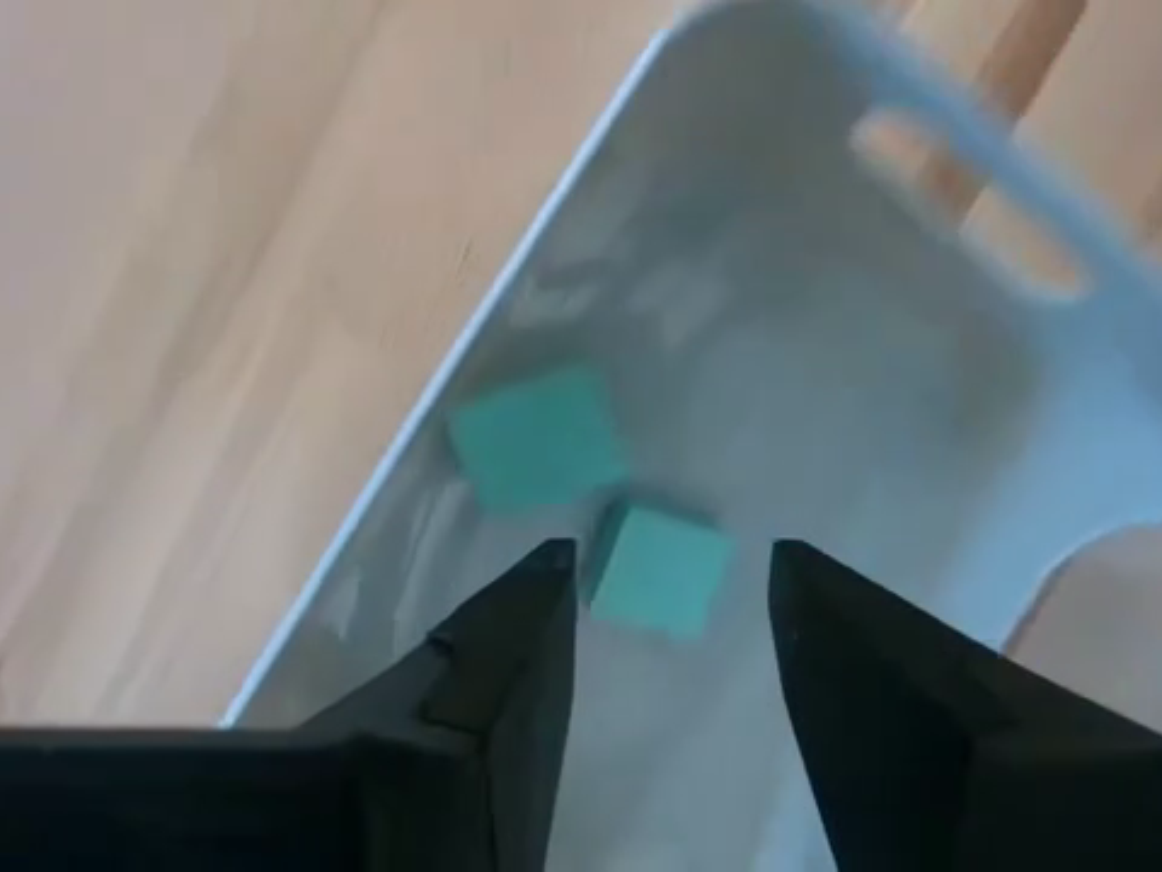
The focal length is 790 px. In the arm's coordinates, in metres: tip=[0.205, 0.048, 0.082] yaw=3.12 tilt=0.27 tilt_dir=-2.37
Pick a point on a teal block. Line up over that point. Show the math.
Teal block: at (531, 434)
Spot straight below the gripper: (595, 471)
Error right in the image ≈ -0.014 m
Error up in the image ≈ 0.010 m
Image right, in the arm's axes = (cos(yaw), sin(yaw)) = (cos(3.12), sin(3.12)) = (-1.000, 0.022)
Image up, in the arm's axes = (-sin(yaw), cos(yaw)) = (-0.022, -1.000)
Move = error right × image right + error up × image up = -0.014 × (-1.000, 0.022) + 0.010 × (-0.022, -1.000) = (0.014, -0.010) m
Goal = tip + move = (0.205, 0.048) + (0.014, -0.010) = (0.219, 0.038) m
Length of the move = √(0.014² + (-0.010)²) = 0.017 m
Lined up to begin with (within 0.02 m)? 0.017 < 0.02, so yes
